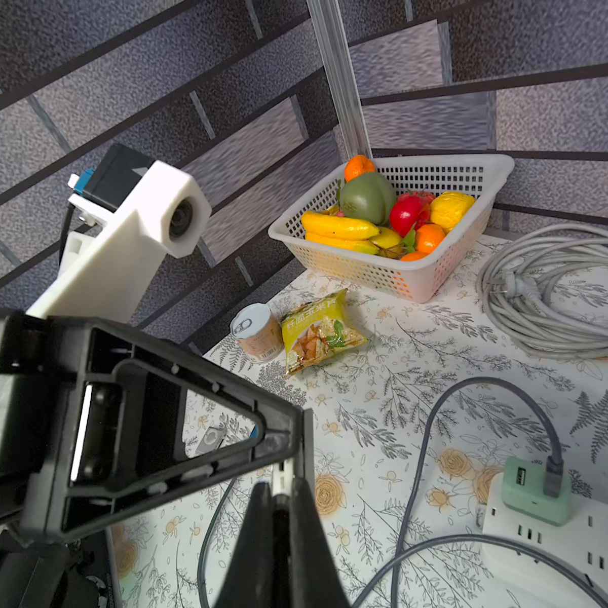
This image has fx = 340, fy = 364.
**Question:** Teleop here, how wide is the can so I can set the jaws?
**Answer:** Around 71 mm

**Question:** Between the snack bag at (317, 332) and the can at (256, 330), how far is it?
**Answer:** Around 97 mm

